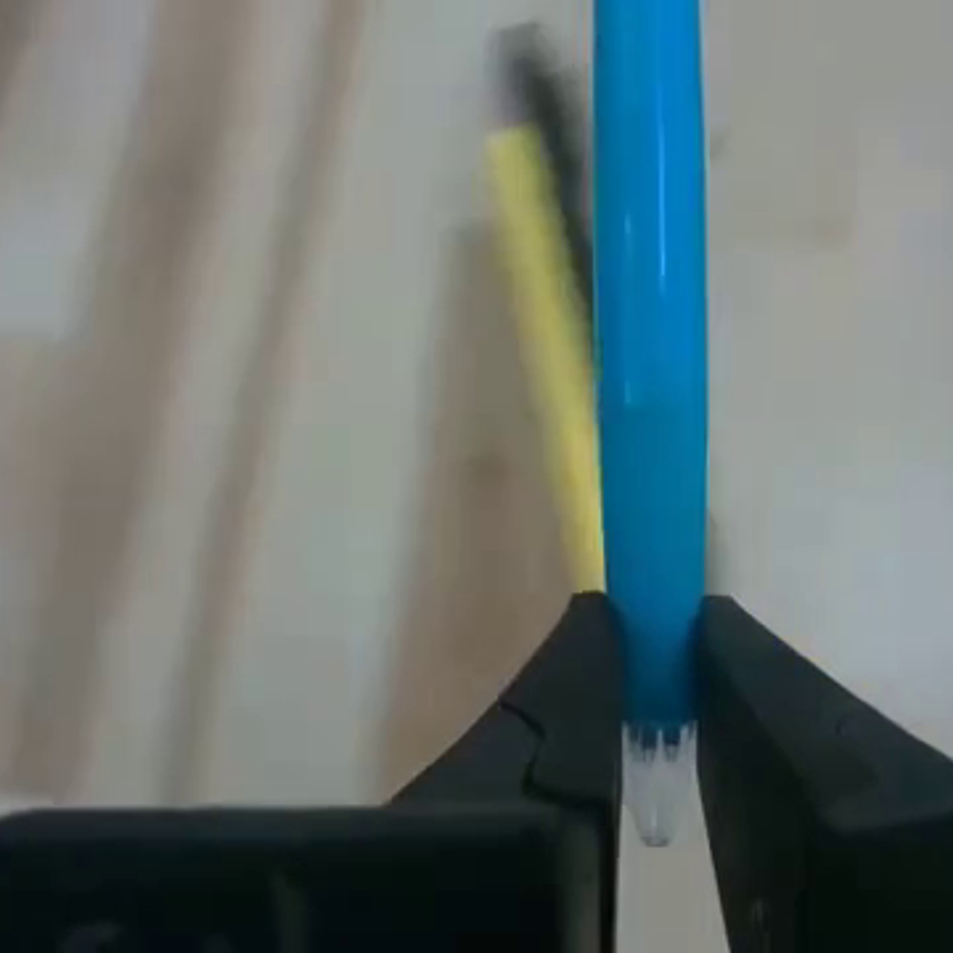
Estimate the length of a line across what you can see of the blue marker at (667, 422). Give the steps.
Physical size ≈ 1.2 cm
Edge pixels: (599, 422), (705, 422)
Apparent size = 705 - 599 = 106 px
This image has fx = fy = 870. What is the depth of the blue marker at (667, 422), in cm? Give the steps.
Depth = focal length · physical size / apparent size = 870 · 1.2 / 106 = 9.8 cm
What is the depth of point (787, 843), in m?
0.06
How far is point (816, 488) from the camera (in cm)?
18.4
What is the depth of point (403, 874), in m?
0.04
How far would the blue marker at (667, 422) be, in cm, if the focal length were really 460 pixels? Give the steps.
Depth = focal length · physical size / apparent size = 460 · 1.2 / 106 = 5.2 cm
